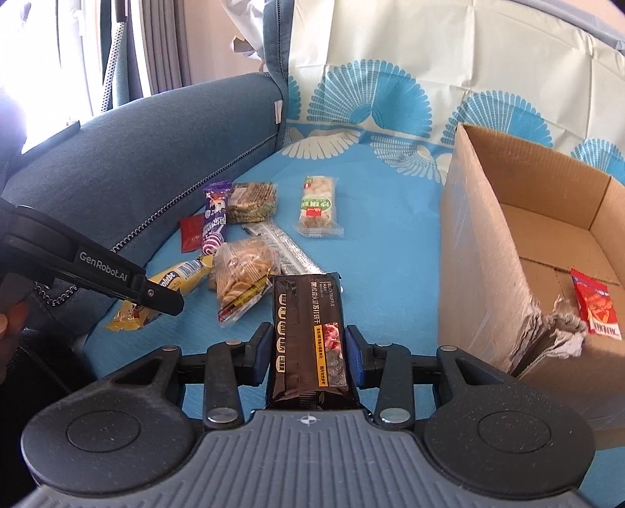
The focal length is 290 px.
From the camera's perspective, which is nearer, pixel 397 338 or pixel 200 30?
pixel 397 338

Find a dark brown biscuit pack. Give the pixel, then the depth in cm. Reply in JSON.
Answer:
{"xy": [309, 336], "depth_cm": 12.7}

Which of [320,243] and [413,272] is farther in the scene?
[320,243]

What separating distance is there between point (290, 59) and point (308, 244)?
0.492 m

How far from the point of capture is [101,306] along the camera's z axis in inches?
9.18

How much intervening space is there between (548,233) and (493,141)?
148mm

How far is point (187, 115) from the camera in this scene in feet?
1.135

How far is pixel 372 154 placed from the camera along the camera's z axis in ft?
1.742

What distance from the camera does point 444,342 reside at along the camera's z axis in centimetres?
20.6

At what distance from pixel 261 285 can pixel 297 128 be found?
0.496 meters

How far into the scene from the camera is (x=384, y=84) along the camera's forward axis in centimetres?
51.3

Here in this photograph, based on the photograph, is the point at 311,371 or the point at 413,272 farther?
the point at 413,272

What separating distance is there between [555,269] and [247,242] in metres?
0.343

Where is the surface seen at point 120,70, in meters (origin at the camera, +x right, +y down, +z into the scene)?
(-0.527, -0.535, 0.557)

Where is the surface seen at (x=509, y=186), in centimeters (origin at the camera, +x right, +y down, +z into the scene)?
(28.8, -10.8, 33.6)

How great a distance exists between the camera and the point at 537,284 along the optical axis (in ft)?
0.760

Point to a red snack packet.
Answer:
[596,309]

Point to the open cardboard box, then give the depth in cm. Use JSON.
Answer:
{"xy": [484, 250], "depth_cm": 14.8}

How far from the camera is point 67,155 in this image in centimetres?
20.8

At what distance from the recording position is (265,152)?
563 mm
